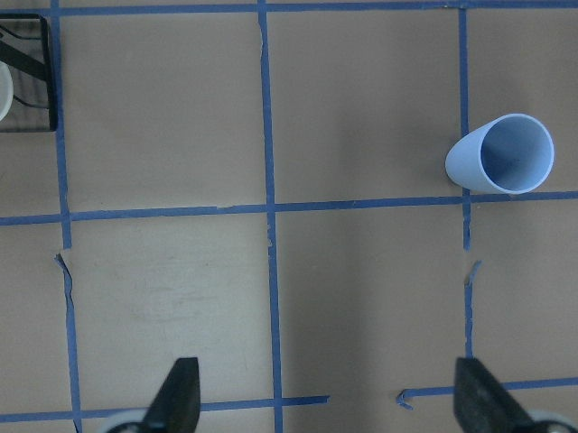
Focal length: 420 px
Operator: For pointing straight at the cup at (504, 157), is the needed shift up or down in the camera frame?
Robot: Up
Operator: Along the approach direction, how far is the cup at (504, 157) past the fingertips, in m? Round it.
Robot: ~0.34 meters
Operator: How far across, left or right, is the cup at (504, 157) from the jaws, in m? Round it.
Robot: 0.23 meters right
